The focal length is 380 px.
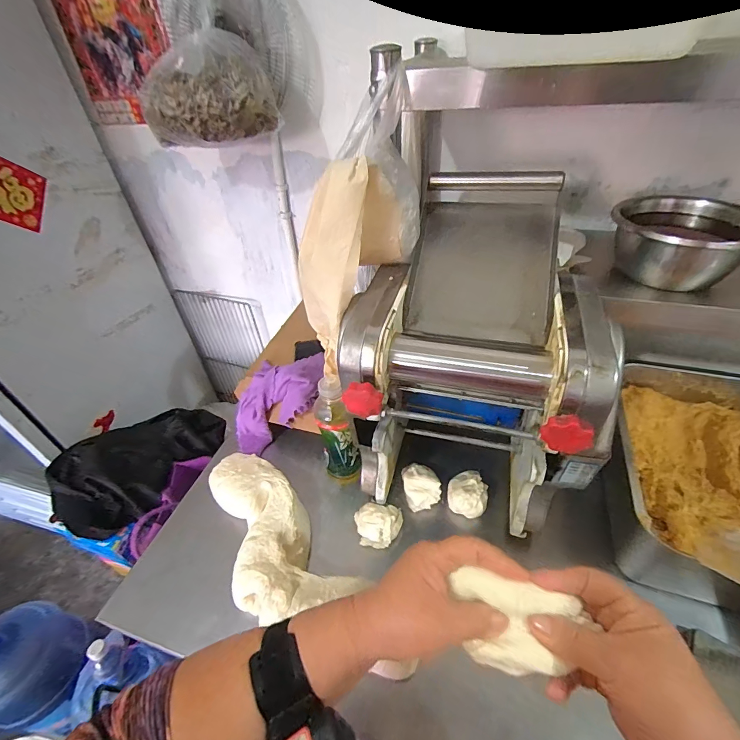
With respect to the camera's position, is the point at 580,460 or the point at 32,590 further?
the point at 32,590

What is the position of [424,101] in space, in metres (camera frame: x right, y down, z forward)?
(0.100, -0.486, 0.684)

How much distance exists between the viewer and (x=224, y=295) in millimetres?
1198

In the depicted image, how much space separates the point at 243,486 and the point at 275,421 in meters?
0.15

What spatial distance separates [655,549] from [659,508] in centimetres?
6.5

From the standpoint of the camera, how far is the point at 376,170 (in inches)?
18.08

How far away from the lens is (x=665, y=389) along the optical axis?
0.67 meters

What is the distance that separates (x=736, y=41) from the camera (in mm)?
566

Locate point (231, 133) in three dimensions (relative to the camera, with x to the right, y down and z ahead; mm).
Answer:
(-253, -433, 689)

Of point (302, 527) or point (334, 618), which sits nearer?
point (334, 618)

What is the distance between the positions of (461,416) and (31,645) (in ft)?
3.72

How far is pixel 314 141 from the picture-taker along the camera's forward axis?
32.85 inches

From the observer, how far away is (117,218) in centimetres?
102.7

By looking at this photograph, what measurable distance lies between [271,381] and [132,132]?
2.594 ft

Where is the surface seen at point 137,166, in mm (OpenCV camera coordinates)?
(-623, -544, 1009)

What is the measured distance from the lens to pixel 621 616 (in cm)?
25.1

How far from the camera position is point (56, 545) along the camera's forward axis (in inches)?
54.81

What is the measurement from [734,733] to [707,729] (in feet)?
0.04

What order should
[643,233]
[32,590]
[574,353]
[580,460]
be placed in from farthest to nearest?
[32,590]
[643,233]
[580,460]
[574,353]

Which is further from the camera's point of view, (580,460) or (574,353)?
(580,460)

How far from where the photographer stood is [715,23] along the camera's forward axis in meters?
0.56

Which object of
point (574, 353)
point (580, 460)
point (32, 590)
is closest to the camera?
point (574, 353)

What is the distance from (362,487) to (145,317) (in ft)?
3.12
